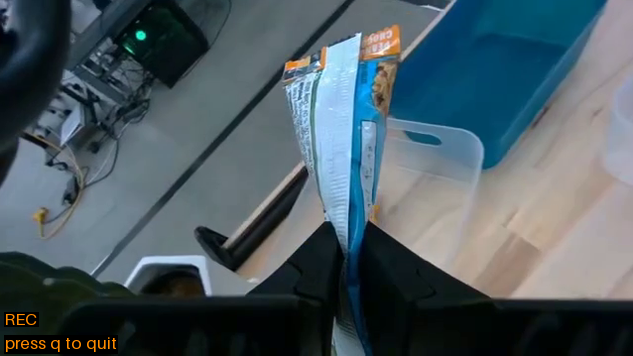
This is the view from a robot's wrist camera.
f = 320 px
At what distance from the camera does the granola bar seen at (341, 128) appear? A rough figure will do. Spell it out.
Nine centimetres.

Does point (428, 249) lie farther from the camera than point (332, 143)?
Yes.

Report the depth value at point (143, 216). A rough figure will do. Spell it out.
One hundred eighty-six centimetres.

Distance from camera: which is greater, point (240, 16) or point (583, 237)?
Point (240, 16).

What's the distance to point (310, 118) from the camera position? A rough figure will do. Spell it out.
Ten centimetres.

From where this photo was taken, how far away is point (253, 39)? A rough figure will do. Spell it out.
Two hundred twenty centimetres.

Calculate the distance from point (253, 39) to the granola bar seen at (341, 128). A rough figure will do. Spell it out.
Two hundred thirty-five centimetres.

